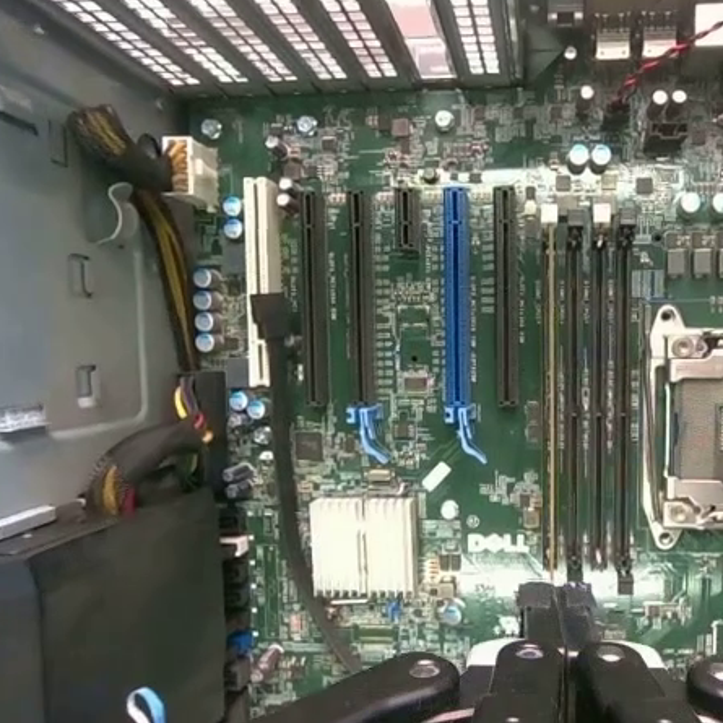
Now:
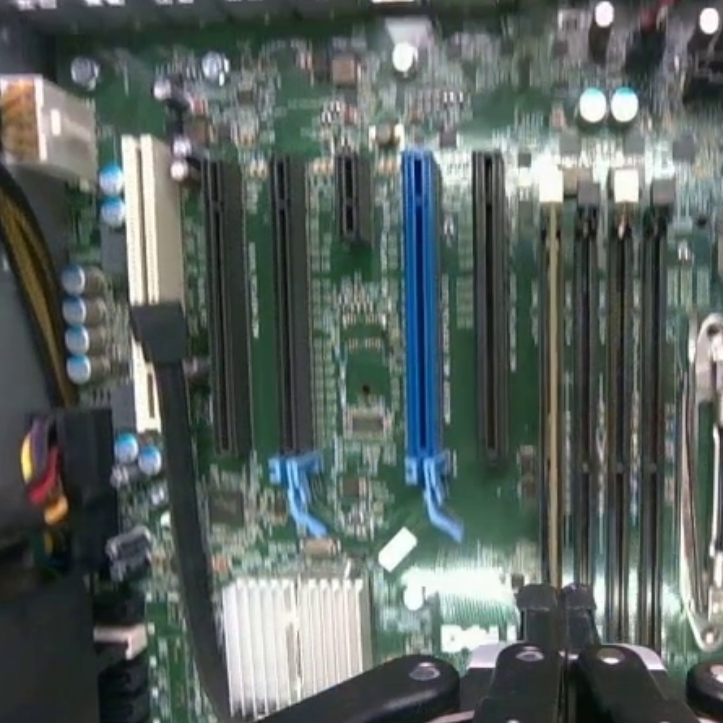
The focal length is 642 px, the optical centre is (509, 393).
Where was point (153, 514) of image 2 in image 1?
[255, 451]
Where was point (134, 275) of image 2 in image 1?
[250, 274]
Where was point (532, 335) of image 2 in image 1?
[535, 318]
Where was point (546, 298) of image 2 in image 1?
[546, 291]
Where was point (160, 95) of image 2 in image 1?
[270, 146]
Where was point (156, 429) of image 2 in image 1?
[265, 385]
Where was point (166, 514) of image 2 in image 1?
[266, 450]
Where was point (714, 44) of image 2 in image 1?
[665, 111]
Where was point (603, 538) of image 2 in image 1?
[587, 466]
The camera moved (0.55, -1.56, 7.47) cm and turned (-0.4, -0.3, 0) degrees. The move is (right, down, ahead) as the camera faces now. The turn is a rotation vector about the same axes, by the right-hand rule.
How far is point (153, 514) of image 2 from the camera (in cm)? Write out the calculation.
In image 1: (255, 451)
Lens distortion: small
Corrected for the turn = (255, 451) rotated by (0.4, 0.3, 0) degrees = (259, 446)
Shift in x = 259 − 153 = 106 px
Pixels from centre = 259 − 509 = -250 px
Depth = (focal length × move right − pixels from centre × move ahead) / shift = (642 × 0.55 − (-250) × 7.47) / 106 = (353.1 − (-1867.5)) / 106 = 2220.6 / 106 = 20.9 cm
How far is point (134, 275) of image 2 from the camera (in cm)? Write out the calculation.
In image 1: (250, 274)
Lens distortion: small
Corrected for the turn = (250, 274) rotated by (0.4, 0.3, 0) degrees = (254, 270)
Shift in x = 254 − 134 = 120 px
Pixels from centre = 254 − 509 = -255 px
Depth = (focal length × move right − pixels from centre × move ahead) / shift = (642 × 0.55 − (-255) × 7.47) / 120 = (353.1 − (-1904.85)) / 120 = 2257.95 / 120 = 18.8 cm
